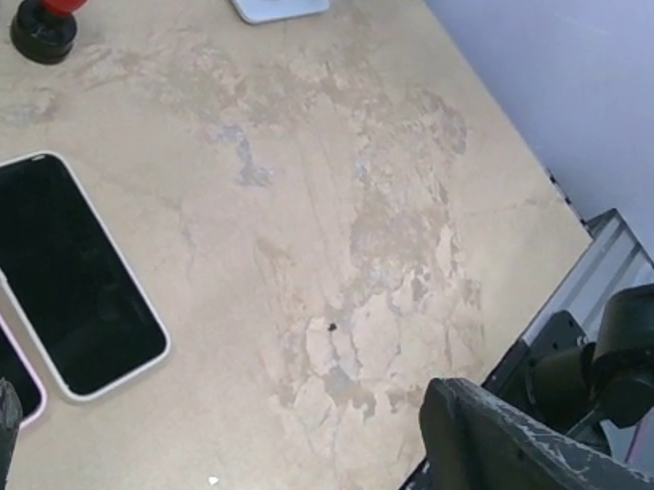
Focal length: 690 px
What distance separates the phone at (48, 249) from the camera? Give it in inches. A rough figure will do. Spell it out.
=> sixteen inches
Actual length of the phone at (48, 249), please. Give it in inches. A rough figure will do. Spell it out.
=> six inches
Is the phone at (48, 249) more than 5 inches wide, edge to edge? (yes/no)
=> no
